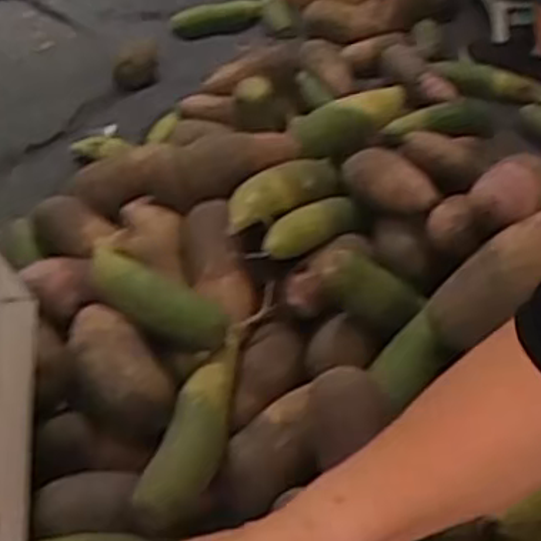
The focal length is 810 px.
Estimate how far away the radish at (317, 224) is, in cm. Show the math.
Edges: (261, 251), (356, 204)
Actual size ≈ 11.7 cm
Size in pixels = √((356 − 261)² + (251 − 204)²) = 106 px
Distance = focal length × actual size / size in pixels = 810 × 11.7 / 106 = 89.4 cm
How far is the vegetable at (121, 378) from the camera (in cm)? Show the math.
Edges: (73, 319), (163, 430)
Actual size ≈ 13.9 cm
Size in pixels = √((163 − 73)² + (430 − 319)²) = 143 px
Distance = focal length × actual size / size in pixels = 810 × 13.9 / 143 = 78.7 cm
